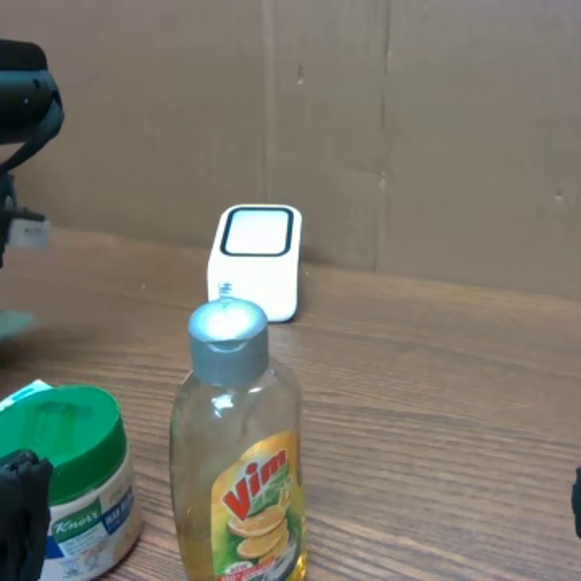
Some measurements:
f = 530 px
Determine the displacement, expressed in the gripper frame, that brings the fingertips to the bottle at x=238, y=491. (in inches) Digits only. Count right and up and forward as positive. -1.4, -3.6, 3.4
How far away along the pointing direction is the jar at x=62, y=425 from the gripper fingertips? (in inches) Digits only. 5.4
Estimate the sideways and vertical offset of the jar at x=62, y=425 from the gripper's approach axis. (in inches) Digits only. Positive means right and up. -5.2, -4.0
